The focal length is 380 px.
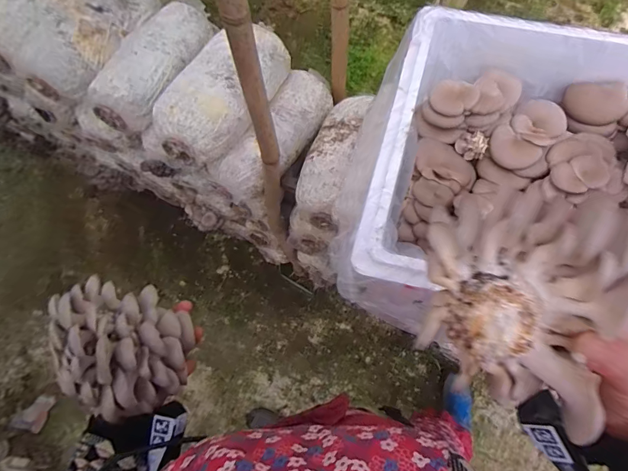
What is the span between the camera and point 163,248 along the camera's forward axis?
1.557 meters

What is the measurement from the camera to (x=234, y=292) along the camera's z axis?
57.11 inches

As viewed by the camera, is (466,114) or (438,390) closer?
(466,114)

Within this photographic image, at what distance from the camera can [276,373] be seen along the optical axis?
1332mm

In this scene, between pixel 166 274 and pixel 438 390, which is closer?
pixel 438 390

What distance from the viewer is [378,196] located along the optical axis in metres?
0.426

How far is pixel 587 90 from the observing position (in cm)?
51.0

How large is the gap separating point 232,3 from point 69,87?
59.5 centimetres

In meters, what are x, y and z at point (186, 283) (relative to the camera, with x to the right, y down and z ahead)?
(-0.477, 0.181, 1.502)

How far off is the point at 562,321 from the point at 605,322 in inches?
0.91

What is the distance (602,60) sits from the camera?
1.667 feet

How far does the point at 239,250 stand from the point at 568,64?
47.36 inches

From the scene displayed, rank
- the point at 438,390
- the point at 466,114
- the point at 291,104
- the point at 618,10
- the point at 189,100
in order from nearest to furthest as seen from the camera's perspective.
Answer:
1. the point at 466,114
2. the point at 189,100
3. the point at 291,104
4. the point at 438,390
5. the point at 618,10

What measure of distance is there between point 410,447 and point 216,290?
1.271 meters

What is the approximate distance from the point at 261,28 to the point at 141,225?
1040mm

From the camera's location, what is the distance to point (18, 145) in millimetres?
1740

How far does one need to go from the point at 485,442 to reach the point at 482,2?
1.909 metres

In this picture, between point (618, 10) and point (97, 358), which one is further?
point (618, 10)

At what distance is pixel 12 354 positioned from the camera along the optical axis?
1.497 m

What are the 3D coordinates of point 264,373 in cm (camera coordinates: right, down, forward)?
(-16.7, 47.5, 133.9)

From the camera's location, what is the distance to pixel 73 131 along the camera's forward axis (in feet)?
3.777

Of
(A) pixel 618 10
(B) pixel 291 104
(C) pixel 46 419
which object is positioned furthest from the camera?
(A) pixel 618 10

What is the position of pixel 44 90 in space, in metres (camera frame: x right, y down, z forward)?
(-0.561, -0.304, 0.864)
